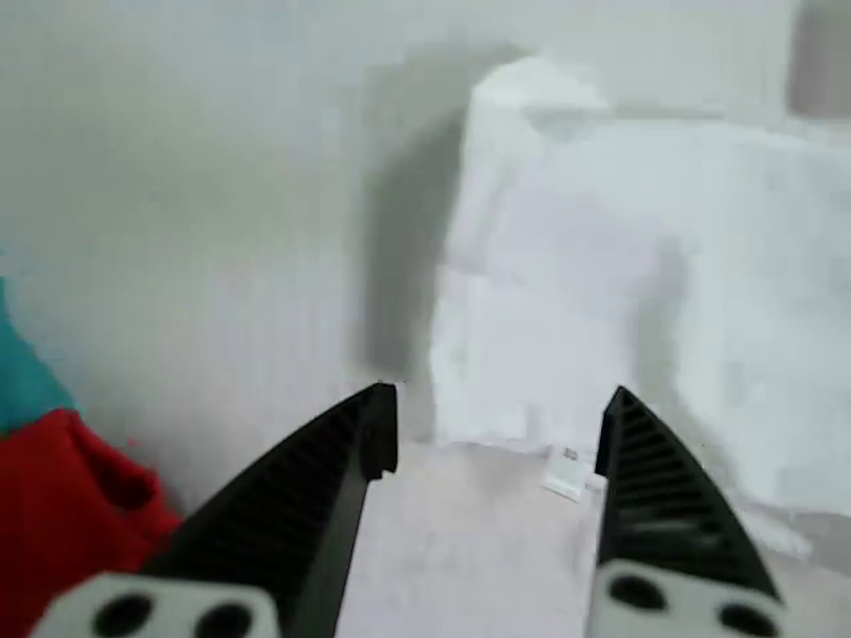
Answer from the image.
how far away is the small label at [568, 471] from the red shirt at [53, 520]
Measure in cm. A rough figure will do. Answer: 16 cm
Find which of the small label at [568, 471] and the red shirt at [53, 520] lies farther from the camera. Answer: the small label
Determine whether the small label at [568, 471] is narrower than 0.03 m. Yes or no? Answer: yes
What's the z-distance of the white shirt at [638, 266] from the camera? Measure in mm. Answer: 208 mm
